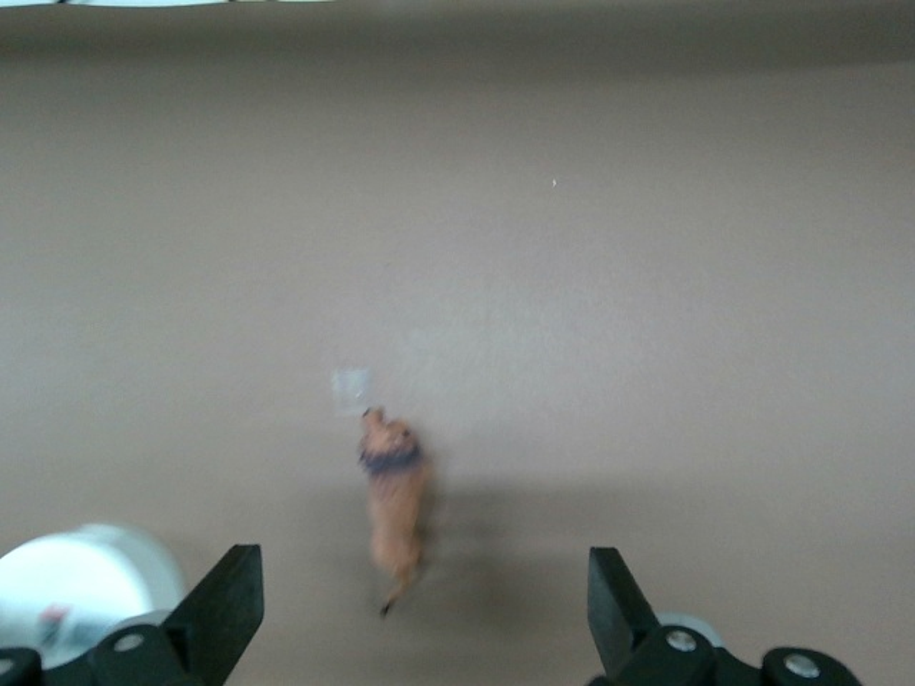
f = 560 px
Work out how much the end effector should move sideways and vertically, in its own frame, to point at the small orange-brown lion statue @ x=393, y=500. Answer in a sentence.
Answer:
It's 2.8 cm to the left and 3.5 cm down in the gripper's frame.
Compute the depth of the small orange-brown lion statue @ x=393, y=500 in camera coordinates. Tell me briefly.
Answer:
Around 31.0 cm.
